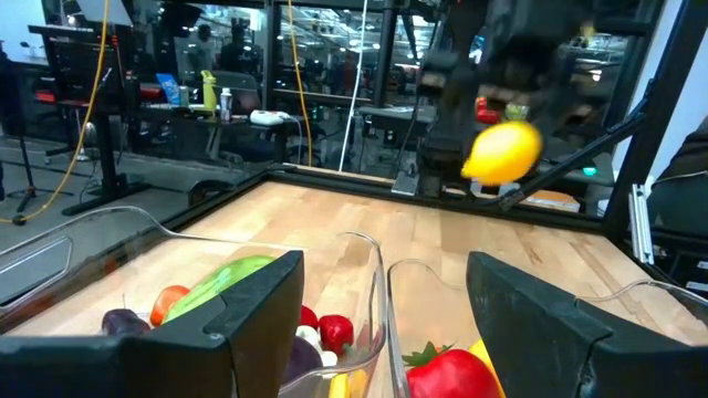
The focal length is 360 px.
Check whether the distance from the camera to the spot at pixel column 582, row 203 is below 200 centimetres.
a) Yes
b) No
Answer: a) Yes
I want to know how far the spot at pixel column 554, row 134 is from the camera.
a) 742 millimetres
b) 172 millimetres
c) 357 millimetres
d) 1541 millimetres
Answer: c) 357 millimetres
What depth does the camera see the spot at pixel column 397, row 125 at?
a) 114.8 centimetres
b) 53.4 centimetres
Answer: a) 114.8 centimetres
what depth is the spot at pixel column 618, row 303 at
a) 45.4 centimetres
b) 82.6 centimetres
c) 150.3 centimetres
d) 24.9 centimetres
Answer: a) 45.4 centimetres
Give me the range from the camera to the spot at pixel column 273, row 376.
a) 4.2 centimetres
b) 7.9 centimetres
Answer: b) 7.9 centimetres
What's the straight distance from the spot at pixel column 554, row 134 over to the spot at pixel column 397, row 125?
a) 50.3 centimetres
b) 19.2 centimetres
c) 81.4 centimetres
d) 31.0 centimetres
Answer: c) 81.4 centimetres
